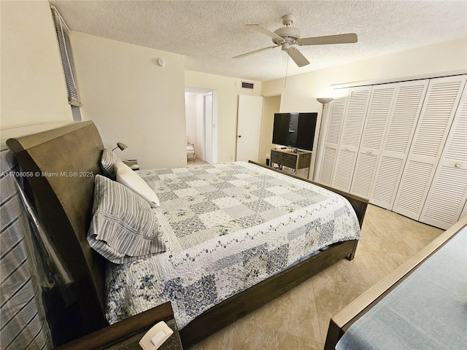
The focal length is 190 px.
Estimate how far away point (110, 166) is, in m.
1.471
